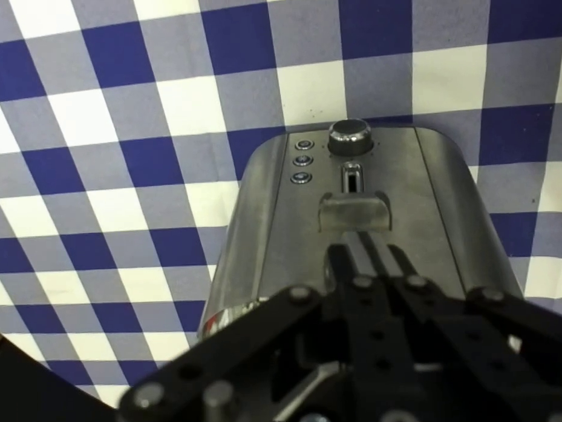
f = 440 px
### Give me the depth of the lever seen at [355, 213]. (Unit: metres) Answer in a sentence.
The lever seen at [355, 213] has a depth from the camera of 0.194 m.

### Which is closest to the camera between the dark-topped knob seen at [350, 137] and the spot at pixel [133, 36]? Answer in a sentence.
Comparing the dark-topped knob seen at [350, 137] with the spot at pixel [133, 36], the nearer to the camera is the dark-topped knob seen at [350, 137].

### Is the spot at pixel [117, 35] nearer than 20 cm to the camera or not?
no

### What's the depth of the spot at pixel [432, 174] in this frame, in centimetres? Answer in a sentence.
In this image, the depth of the spot at pixel [432, 174] is roughly 23.5 cm.

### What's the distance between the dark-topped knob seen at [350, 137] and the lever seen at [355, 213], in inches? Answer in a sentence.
The dark-topped knob seen at [350, 137] and the lever seen at [355, 213] sit about 2.7 in from each other.

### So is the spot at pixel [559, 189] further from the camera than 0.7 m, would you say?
no

